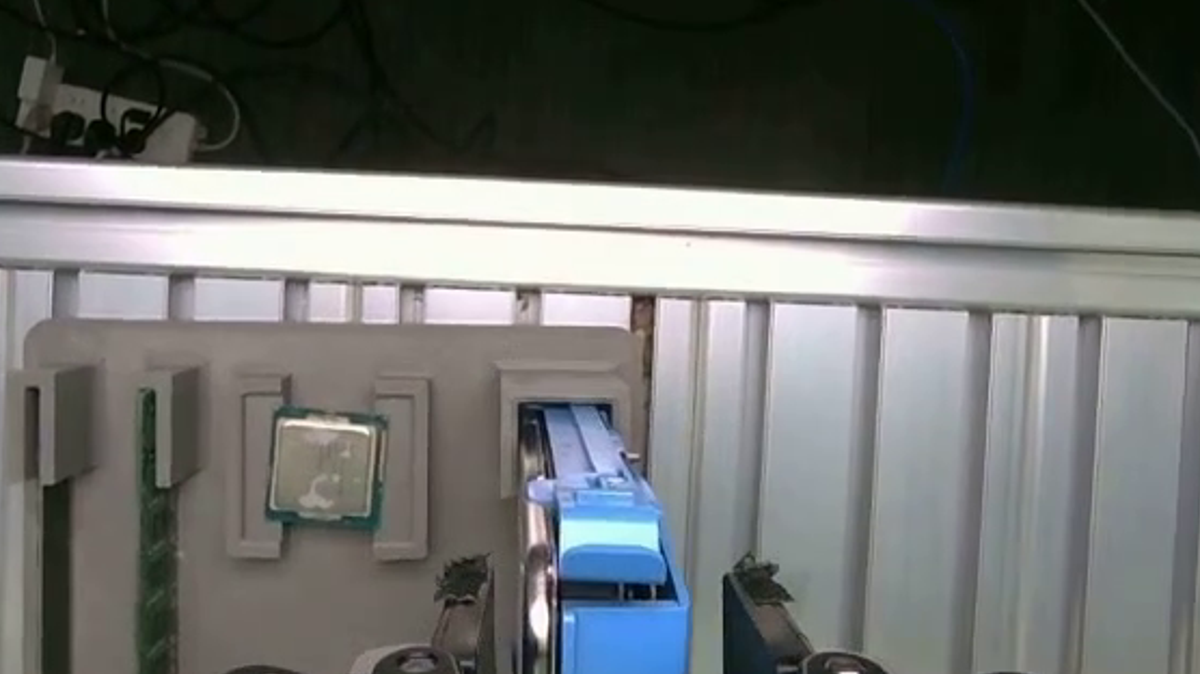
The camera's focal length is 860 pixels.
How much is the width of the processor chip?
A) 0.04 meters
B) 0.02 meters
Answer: A
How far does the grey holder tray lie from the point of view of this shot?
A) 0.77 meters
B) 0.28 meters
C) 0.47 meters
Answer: B
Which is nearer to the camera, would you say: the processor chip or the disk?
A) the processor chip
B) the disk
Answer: B
